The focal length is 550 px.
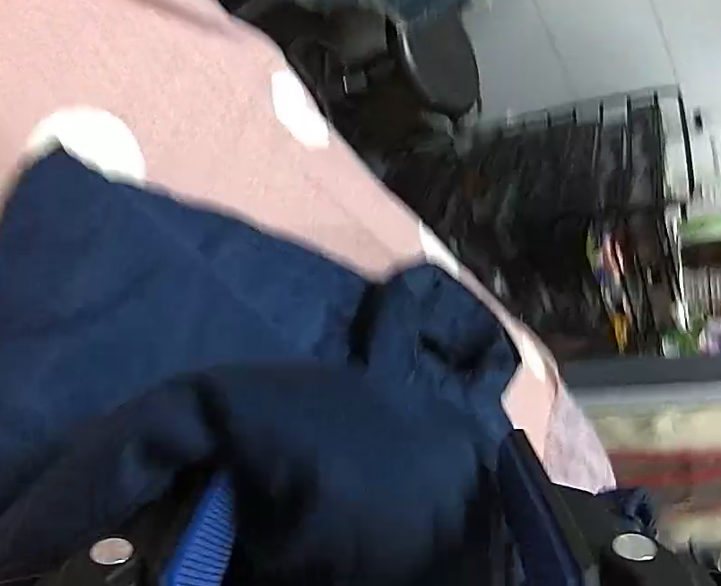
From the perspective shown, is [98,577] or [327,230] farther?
[327,230]

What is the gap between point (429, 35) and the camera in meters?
1.040

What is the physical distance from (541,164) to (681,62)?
0.506 m

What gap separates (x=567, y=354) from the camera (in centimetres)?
227.8

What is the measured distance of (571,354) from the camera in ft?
7.440

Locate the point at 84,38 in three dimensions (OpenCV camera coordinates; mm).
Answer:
(-155, -143, 257)

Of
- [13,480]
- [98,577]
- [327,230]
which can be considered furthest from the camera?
[327,230]

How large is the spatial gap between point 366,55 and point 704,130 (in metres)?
0.882

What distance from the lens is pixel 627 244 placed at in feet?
3.143

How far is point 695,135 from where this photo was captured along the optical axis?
99.5 cm

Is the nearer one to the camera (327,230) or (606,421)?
(327,230)

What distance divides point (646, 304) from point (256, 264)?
37.87 inches

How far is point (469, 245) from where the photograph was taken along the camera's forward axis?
44.84 inches

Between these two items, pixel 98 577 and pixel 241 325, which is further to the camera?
pixel 241 325

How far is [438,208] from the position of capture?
4.121 feet

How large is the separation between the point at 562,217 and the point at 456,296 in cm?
64.6

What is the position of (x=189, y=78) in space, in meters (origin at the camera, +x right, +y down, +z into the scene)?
(-0.108, -0.135, 0.317)

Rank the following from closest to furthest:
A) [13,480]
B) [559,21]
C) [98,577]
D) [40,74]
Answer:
[98,577] → [13,480] → [40,74] → [559,21]

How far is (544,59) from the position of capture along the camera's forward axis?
131.2cm

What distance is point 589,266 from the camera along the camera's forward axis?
0.967 metres

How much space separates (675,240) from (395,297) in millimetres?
792

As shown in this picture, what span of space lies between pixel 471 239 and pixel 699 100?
2.508 feet

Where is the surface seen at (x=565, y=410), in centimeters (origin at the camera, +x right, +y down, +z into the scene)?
(25.5, 14.6, 64.2)
